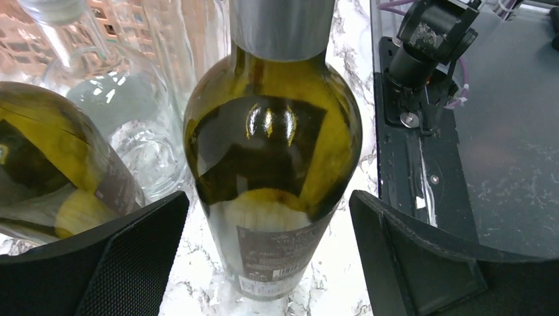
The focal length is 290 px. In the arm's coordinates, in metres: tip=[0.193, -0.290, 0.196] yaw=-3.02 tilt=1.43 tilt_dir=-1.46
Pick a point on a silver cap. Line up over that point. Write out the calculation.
Silver cap: pixel (280, 27)
Where the gripper would land: (268, 197)
Gap right in the image ≈ -0.003 m
Gap up in the image ≈ 0.002 m
Image right, in the arm's axes = (cos(yaw), sin(yaw)) = (cos(-3.02), sin(-3.02)) = (-0.993, -0.121)
Image up, in the arm's axes = (-sin(yaw), cos(yaw)) = (0.121, -0.993)
Move = gap right * image right + gap up * image up = -0.003 * (-0.993, -0.121) + 0.002 * (0.121, -0.993) = (0.003, -0.002) m
Goal = tip + move = (0.193, -0.290) + (0.003, -0.002) = (0.196, -0.292) m
Length of the move = sqrt(0.003^2 + (-0.002)^2) = 0.004 m
Lined up already (within 0.02 m)? 0.004 < 0.02, so yes
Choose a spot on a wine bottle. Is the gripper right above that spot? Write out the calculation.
Wine bottle: pixel (70, 189)
Where the gripper would land: (268, 197)
Gap right in the image ≈ -0.102 m
Gap up in the image ≈ 0.002 m
Image right, in the arm's axes = (cos(yaw), sin(yaw)) = (cos(-3.02), sin(-3.02)) = (-0.993, -0.121)
Image up, in the arm's axes = (-sin(yaw), cos(yaw)) = (0.121, -0.993)
Move = gap right * image right + gap up * image up = -0.102 * (-0.993, -0.121) + 0.002 * (0.121, -0.993) = (0.102, 0.010) m
Goal = tip + move = (0.193, -0.290) + (0.102, 0.010) = (0.295, -0.280) m
Length of the move = sqrt(0.102^2 + 0.010^2) = 0.102 m
Lined up (within 0.02 m)? 0.102 >= 0.02, so no
